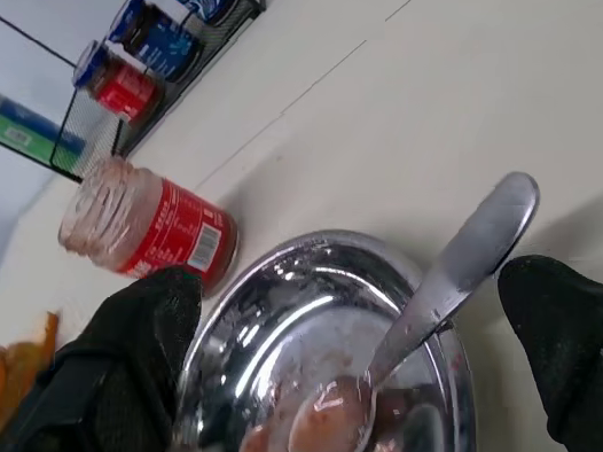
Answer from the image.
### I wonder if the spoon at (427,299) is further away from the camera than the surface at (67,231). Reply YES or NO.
NO

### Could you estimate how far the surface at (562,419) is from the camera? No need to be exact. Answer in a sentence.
From where the picture was taken, the surface at (562,419) is about 7 centimetres away.

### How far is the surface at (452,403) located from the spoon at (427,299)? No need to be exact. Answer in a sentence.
In the real scene, the surface at (452,403) and the spoon at (427,299) are separated by 3 centimetres, point to point.

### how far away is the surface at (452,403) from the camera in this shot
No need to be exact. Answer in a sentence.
The depth at the surface at (452,403) is 11 centimetres.

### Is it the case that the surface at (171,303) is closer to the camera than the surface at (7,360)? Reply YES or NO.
YES

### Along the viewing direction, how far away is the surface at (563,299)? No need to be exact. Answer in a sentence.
From the viewpoint of this photo, the surface at (563,299) is 8 centimetres away.

